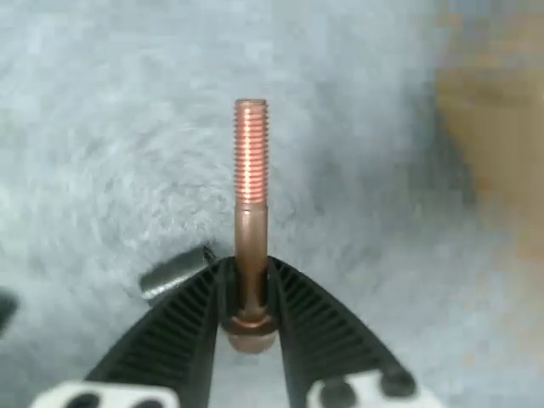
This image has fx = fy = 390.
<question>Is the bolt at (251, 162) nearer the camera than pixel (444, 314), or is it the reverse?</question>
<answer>the bolt at (251, 162)</answer>
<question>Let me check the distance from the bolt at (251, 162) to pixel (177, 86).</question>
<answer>5.2 cm</answer>
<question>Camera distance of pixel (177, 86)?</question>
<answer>13.9 cm</answer>
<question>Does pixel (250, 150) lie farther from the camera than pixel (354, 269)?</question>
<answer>no</answer>
